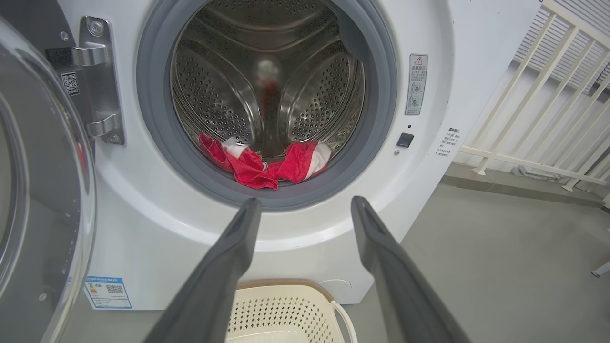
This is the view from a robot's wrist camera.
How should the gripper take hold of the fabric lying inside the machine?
It should pinch a raised fold of the fabric gently and lift it clear of the rubber seal before drawing it out.

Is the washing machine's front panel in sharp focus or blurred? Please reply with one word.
Sharp

What's the extra depth of the steel drum at [305, 72] beyond point [281, 172]? No need to be exact. Spell it out.
seventeen centimetres

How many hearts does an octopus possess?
An octopus possesses three hearts.

Say how far point [170, 96] is from the steel drum at [305, 72]. No need to be exact. Spell it out.
forty centimetres

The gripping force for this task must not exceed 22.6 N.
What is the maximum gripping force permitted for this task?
The maximum permitted gripping force is 22.6 N.

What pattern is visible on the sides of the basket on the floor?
Rows of small holes

